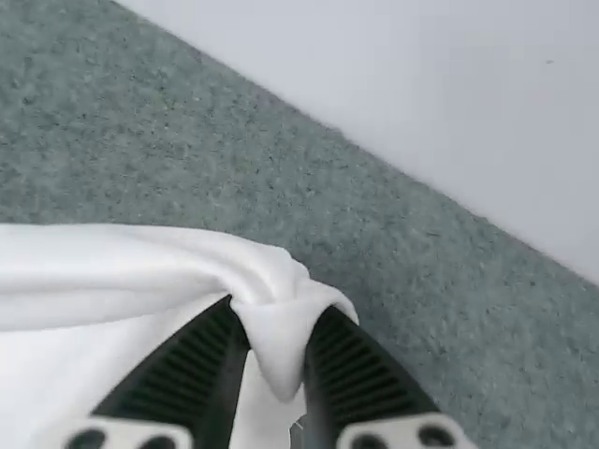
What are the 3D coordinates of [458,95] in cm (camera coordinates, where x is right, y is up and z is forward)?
(10.2, 8.8, 28.9)

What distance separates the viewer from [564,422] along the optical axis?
12.12 inches

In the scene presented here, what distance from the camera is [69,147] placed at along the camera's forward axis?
256 mm

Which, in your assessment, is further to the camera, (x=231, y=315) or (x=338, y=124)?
(x=338, y=124)

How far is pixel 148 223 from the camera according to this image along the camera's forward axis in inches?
10.03

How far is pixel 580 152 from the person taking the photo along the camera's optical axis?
0.970 feet

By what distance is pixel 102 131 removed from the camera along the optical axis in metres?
0.27

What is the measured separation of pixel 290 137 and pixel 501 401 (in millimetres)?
242

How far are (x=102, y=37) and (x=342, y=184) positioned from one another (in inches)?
7.81

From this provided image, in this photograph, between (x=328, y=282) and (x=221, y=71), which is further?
(x=221, y=71)

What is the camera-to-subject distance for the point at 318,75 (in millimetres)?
309

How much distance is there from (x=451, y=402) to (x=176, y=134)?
257 millimetres

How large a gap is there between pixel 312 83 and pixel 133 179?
146 millimetres

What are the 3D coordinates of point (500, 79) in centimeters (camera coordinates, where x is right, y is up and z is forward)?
(12.3, 9.3, 27.2)

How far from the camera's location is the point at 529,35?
0.805ft

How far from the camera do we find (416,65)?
281 millimetres

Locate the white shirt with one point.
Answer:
(122, 271)

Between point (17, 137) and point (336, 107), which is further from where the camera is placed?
point (336, 107)
